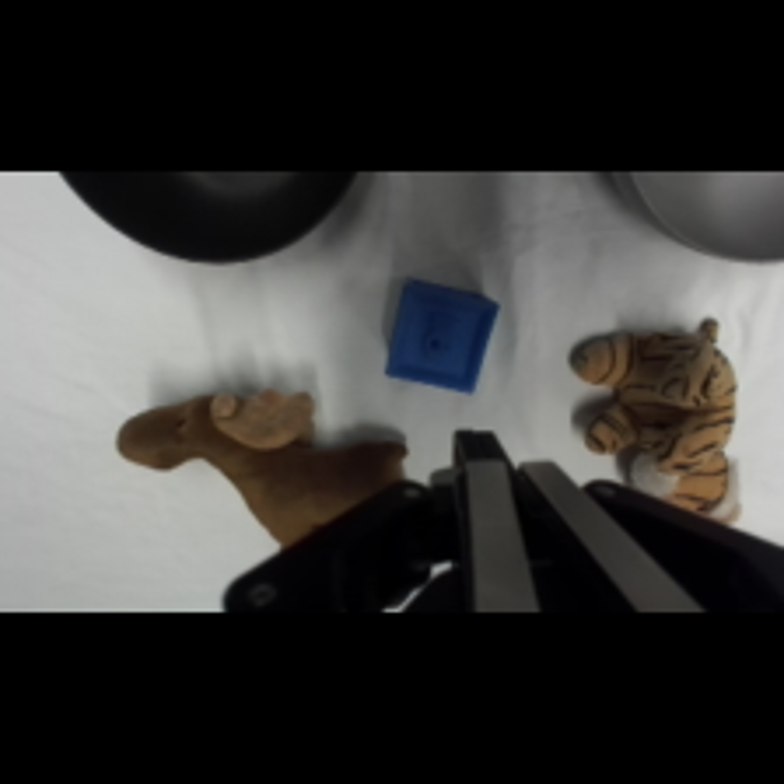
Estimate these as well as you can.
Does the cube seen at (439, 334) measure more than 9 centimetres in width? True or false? False.
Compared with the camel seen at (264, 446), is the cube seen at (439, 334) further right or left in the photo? Right.
